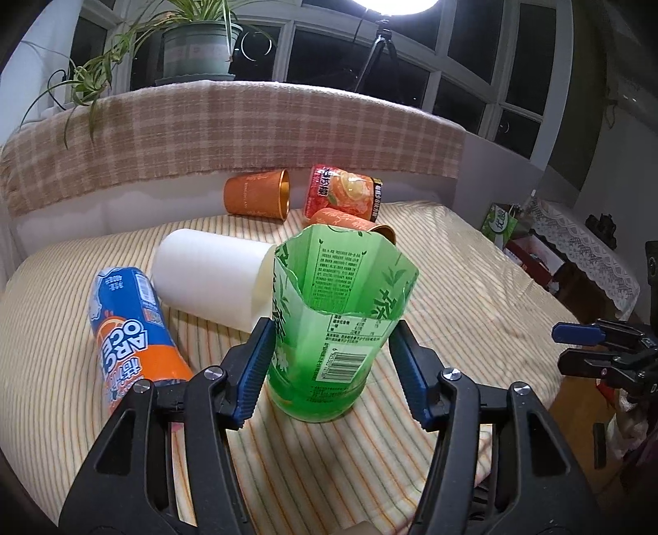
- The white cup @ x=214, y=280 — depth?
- around 16.1 centimetres
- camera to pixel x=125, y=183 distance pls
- around 25.9 centimetres
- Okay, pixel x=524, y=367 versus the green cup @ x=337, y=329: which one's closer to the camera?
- the green cup @ x=337, y=329
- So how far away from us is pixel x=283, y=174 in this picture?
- around 32.1 centimetres
